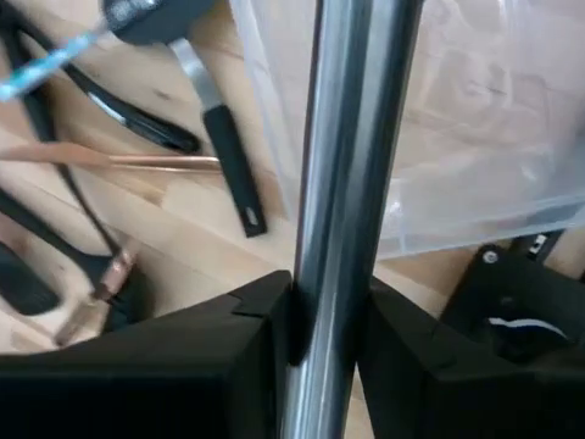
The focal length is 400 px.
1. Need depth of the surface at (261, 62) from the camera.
33.3cm.
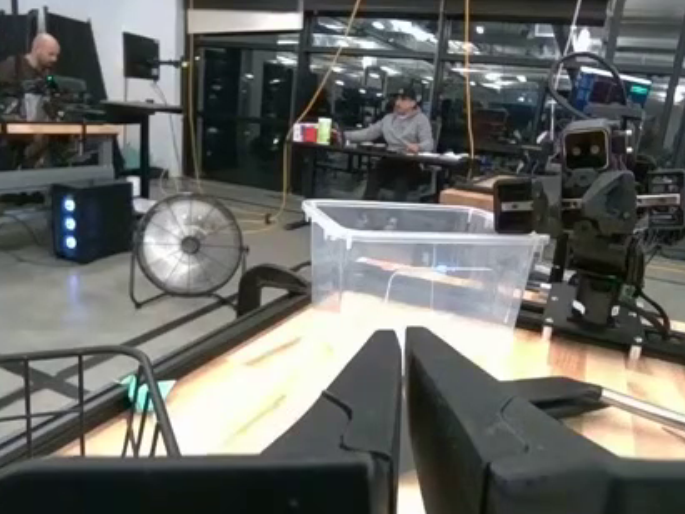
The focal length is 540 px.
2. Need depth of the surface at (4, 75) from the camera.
334.0cm.
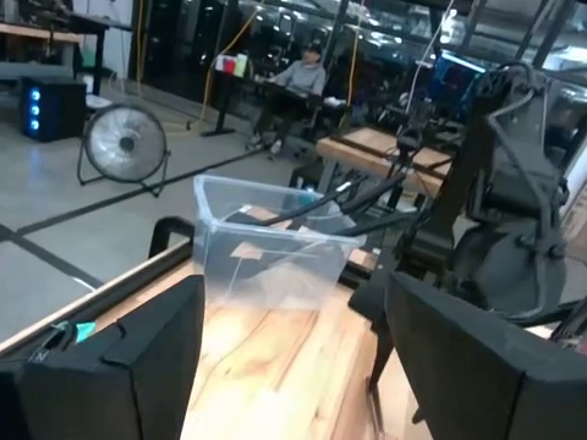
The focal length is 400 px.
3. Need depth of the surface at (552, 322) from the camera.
66.2cm.
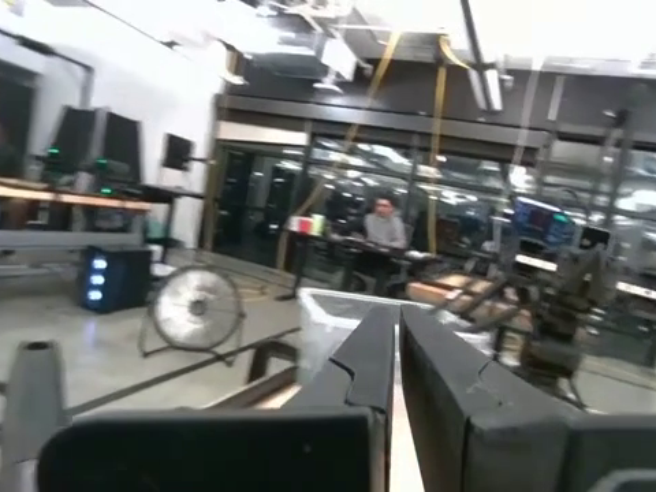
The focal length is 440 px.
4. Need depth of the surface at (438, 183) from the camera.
476.8cm.
